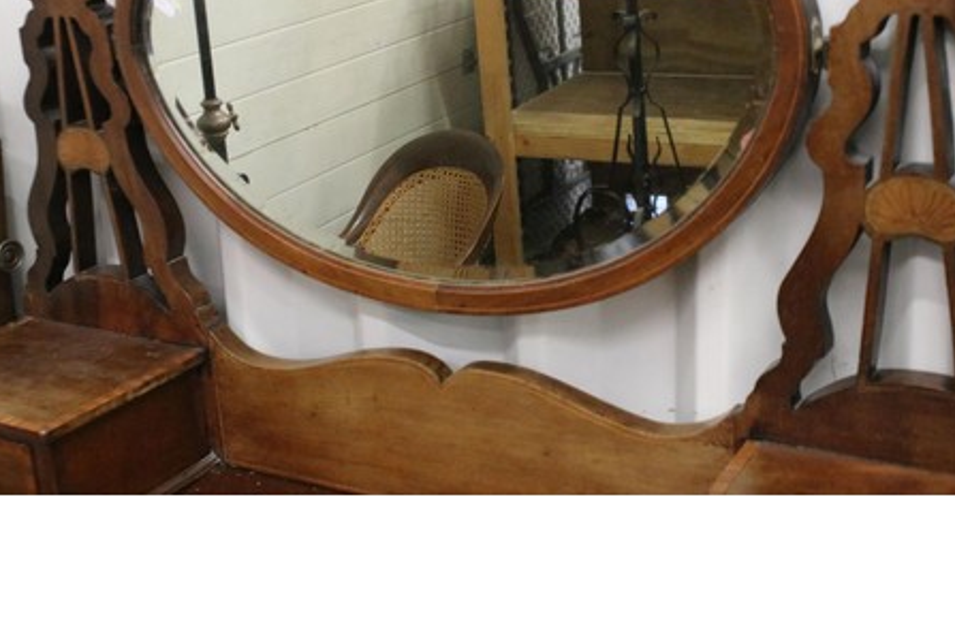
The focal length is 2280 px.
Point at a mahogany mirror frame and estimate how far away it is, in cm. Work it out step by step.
Position in the image: (550, 291)
Endpoints: (120, 60), (812, 54)
Span in the image = √((812 − 120)² + (60 − 54)²) = 692 px
True span ≈ 60.2 cm
Depth = focal length × true span ÷ span in the image = 2280 × 60.2 ÷ 692 = 198.3 cm
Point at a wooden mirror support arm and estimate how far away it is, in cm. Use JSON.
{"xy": [99, 178], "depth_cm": 231.6}
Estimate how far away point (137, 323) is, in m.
2.321
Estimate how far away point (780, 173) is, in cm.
199.8
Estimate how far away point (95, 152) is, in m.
2.289
